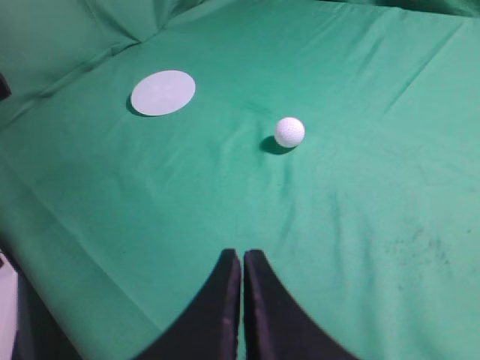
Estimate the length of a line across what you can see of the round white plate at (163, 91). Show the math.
Actual size ≈ 12.3 cm
Opposite edges: (131, 102), (194, 84)
Size in pixels = √((194 - 131)² + (102 - 84)²) = 66 px
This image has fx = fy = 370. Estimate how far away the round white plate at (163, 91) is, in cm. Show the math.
Depth = focal length · actual size / size in pixels = 370 · 12.3 / 66 = 69.0 cm
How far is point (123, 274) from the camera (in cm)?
42.1
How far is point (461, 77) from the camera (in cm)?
52.6
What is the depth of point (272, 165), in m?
0.492
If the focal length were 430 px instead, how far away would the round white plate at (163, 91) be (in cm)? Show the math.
Depth = focal length · actual size / size in pixels = 430 · 12.3 / 66 = 80.1 cm
